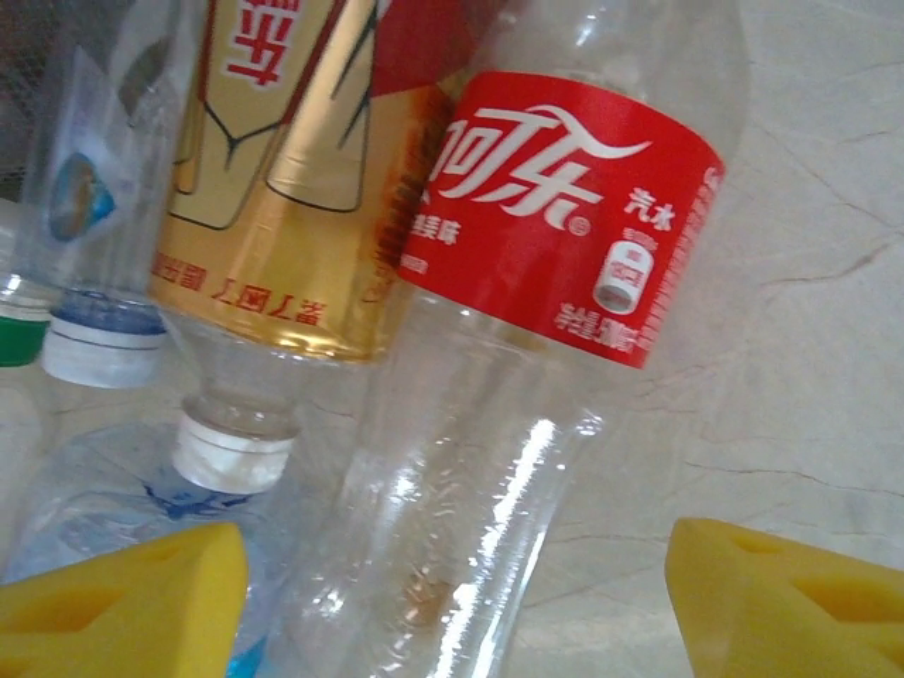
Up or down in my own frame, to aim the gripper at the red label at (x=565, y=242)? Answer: up
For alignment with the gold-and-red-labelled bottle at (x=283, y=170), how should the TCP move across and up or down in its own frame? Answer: 3.6 cm left, 5.3 cm up
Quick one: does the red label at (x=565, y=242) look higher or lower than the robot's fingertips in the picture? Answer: higher
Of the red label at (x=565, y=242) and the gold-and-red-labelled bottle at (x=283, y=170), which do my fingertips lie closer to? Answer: red label
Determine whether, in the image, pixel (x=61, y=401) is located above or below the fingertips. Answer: above
